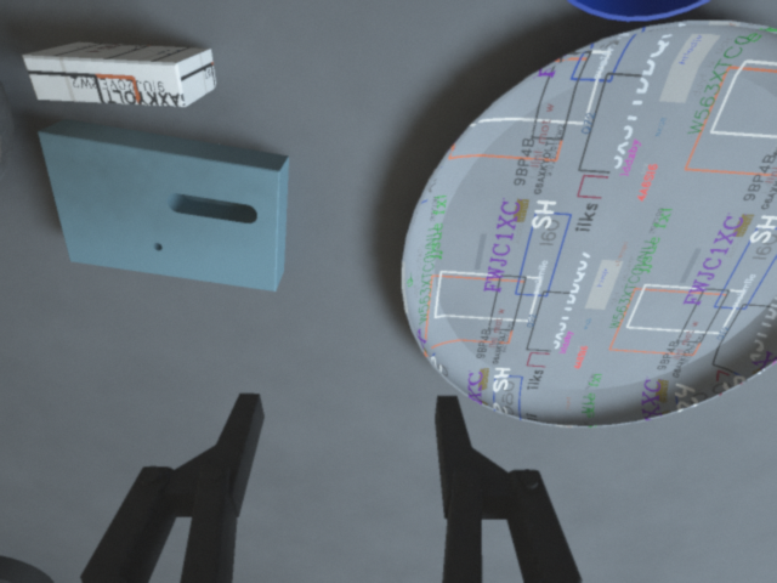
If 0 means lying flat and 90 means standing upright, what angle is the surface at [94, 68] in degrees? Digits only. 1
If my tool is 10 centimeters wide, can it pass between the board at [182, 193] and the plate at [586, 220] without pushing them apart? no
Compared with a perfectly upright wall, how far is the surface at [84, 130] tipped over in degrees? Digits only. 0
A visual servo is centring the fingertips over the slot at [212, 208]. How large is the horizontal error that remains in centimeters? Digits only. 7
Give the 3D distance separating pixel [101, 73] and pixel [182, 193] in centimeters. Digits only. 5
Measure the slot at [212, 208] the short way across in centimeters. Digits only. 1
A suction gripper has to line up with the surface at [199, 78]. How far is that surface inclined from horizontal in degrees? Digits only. 90
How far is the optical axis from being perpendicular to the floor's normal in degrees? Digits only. 56
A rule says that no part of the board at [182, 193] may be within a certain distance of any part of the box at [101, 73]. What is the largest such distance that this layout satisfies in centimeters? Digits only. 2
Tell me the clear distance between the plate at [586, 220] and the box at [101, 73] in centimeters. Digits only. 9
